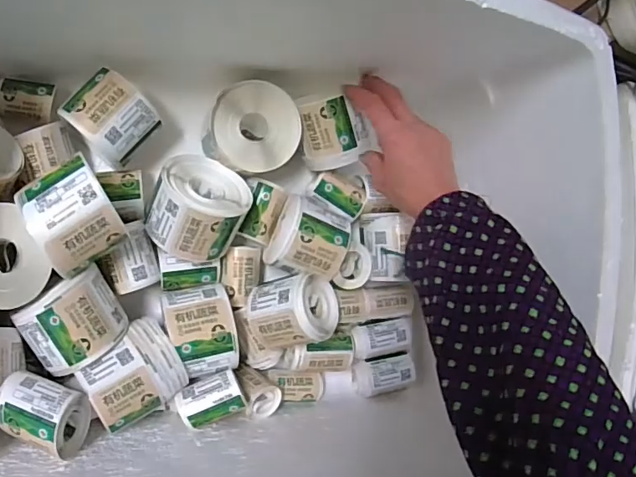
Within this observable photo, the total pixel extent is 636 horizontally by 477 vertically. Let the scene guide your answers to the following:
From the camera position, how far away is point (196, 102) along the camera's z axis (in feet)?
1.685

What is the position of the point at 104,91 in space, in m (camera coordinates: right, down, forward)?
(-0.186, -0.135, 0.417)

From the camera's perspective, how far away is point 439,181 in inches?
17.71

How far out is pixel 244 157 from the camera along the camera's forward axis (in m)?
0.496

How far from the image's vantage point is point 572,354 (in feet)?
0.933

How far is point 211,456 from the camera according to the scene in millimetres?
401

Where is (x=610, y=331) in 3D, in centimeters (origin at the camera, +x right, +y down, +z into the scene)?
(24.3, 7.0, 37.0)

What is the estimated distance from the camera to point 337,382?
1.995 feet

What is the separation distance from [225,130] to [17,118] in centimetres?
21.1

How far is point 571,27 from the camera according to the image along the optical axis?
0.350m

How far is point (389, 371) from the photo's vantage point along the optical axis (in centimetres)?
57.3

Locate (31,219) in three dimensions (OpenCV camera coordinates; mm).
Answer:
(-221, -19, 357)

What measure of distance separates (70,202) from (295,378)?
30.5cm

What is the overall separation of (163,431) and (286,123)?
32.5 centimetres

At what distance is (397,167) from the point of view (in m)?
0.441
